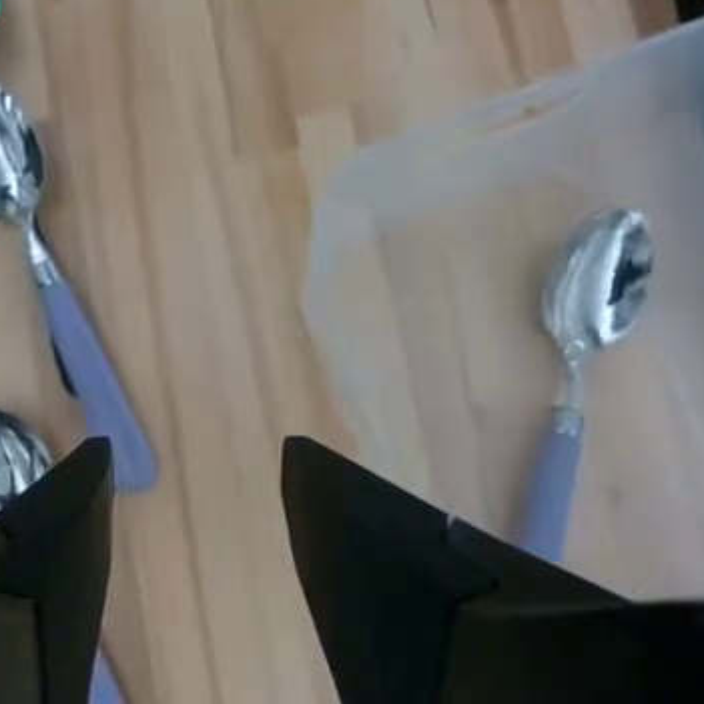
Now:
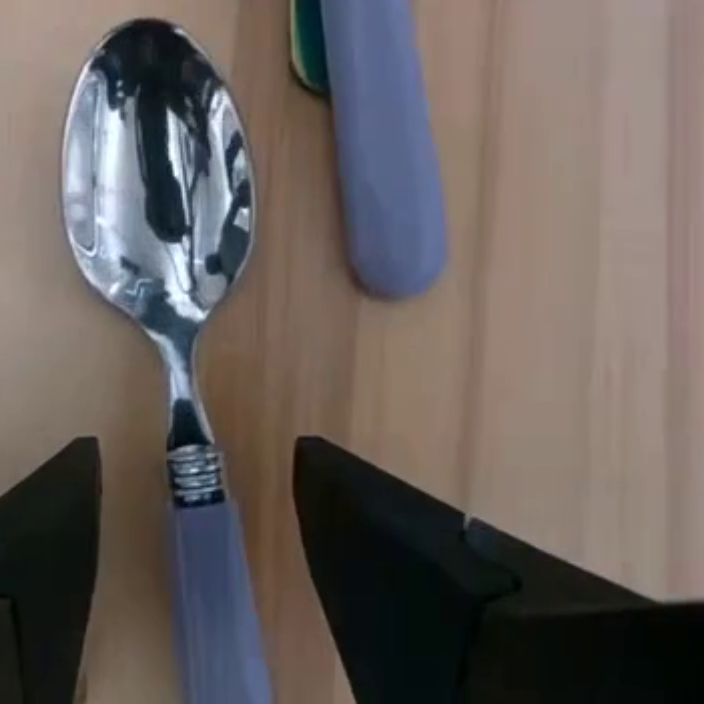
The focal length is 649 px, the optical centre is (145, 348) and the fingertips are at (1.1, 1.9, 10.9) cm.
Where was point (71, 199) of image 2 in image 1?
out of view
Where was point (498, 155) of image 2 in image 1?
[174, 404]
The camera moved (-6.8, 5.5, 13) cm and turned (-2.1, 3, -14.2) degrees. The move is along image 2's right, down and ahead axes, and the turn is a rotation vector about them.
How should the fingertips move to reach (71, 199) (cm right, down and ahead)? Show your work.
Same point in image 1: out of view, so can't triangulate
Depth: about 11.0 cm
Right of the camera = (x - centre x) * depth / focal length = (71 - 145) * 11.0 / 649 = -1.3 cm
Down from the camera = (y - centre y) * depth / focal length = (199 - 348) * 11.0 / 649 = -2.5 cm
From the fingertips = (right, down, depth) - fingertips = (-1.3, -2.5, 11.0) - (1.1, 1.9, 10.9) = (-2.4, -4.4, 0.1) cm
Is that point where the fingertips would close? no
